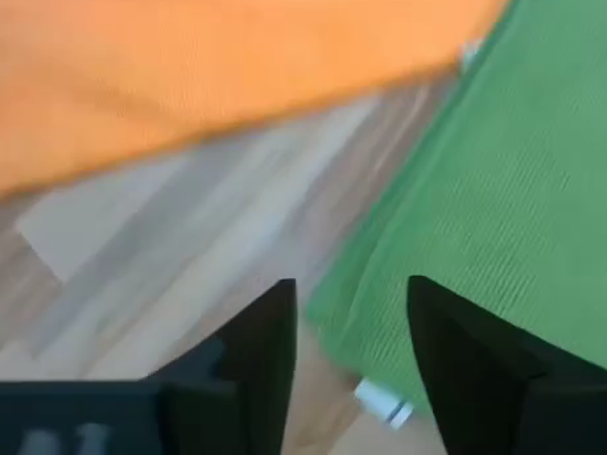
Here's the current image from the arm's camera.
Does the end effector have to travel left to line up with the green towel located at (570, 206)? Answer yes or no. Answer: no
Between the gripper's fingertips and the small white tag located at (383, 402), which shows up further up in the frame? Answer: the gripper's fingertips
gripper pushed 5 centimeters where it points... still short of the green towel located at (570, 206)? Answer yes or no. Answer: yes
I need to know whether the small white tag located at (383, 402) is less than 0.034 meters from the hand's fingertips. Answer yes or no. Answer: no
